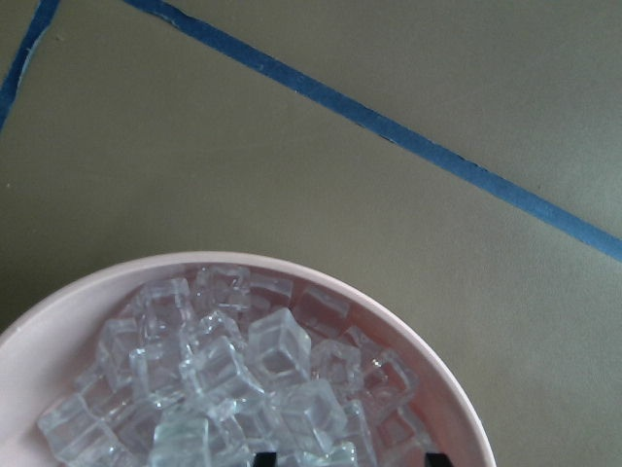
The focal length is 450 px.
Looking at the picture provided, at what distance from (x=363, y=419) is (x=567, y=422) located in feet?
0.458

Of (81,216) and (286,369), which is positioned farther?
(81,216)

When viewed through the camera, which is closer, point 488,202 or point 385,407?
point 385,407

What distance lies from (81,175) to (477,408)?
0.832 feet

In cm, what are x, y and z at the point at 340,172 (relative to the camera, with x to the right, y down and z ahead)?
(1.5, -3.2, 24.0)

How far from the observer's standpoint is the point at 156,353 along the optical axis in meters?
0.190

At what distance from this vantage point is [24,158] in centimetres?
24.3

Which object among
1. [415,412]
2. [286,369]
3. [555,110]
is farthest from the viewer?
[555,110]

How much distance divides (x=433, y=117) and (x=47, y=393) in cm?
22.8

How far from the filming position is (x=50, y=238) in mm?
247

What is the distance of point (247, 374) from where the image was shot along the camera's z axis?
0.587 ft

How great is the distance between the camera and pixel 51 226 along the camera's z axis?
0.809ft

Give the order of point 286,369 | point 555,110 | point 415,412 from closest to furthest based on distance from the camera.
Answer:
point 286,369 → point 415,412 → point 555,110

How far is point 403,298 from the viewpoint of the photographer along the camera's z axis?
0.809 feet

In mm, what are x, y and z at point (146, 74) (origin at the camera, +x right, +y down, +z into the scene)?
(-88, -83, 238)

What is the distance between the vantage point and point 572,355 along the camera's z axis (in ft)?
0.813

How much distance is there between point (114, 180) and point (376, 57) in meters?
0.154

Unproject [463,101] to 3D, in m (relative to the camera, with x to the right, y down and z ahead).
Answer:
(0.079, -0.068, 0.236)

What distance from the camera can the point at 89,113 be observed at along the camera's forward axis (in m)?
0.240

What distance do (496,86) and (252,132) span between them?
5.12 inches

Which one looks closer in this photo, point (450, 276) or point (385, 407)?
point (385, 407)

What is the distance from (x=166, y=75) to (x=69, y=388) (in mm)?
162

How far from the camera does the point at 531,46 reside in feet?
0.761
